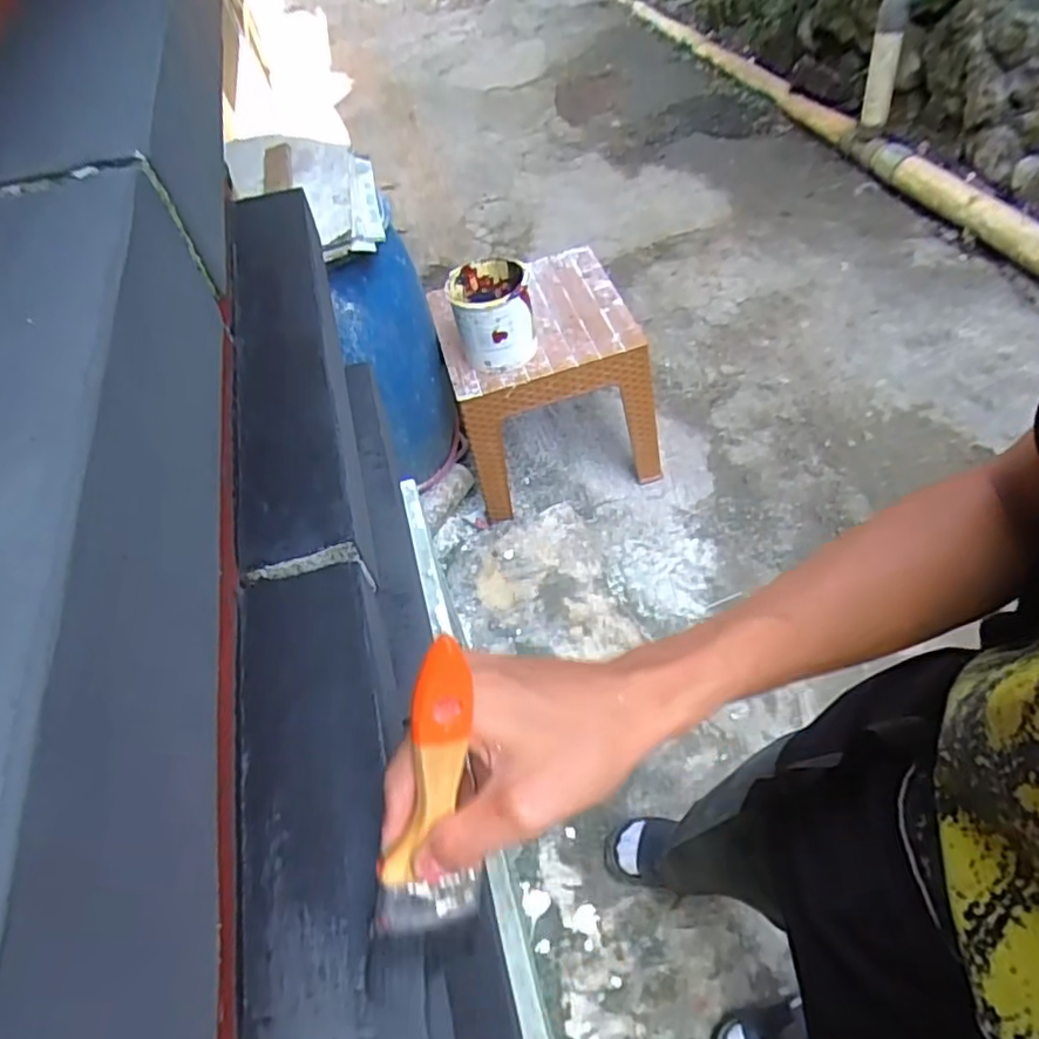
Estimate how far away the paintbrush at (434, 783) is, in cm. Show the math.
Edges: (443, 633), (421, 934)
Physical size across the view: about 13.0 cm
Size in pixels = sqrt((443 - 421)^2 + (934 - 633)^2) = 302 px
Focal length: about 710 px
Depth = focal length * physical size / size in pixels = 710 * 13.0 / 302 = 30.6 cm
